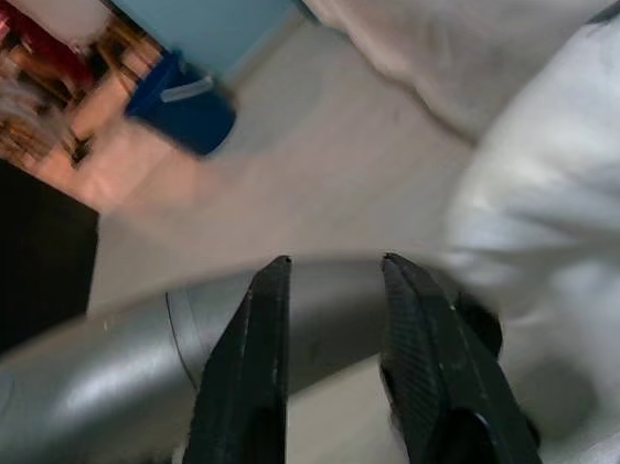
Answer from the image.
By my estimate, pixel x=196, y=403 is 0.07 metres from the camera.
Measured in 3D, the distance from pixel x=426, y=184 to pixel x=196, y=403 is 0.81 metres.
From the lens, pixel x=108, y=363 is about 0.24 metres away.
Measured in 3D, the distance from pixel x=108, y=363 to pixel x=213, y=385 is 0.19 metres.
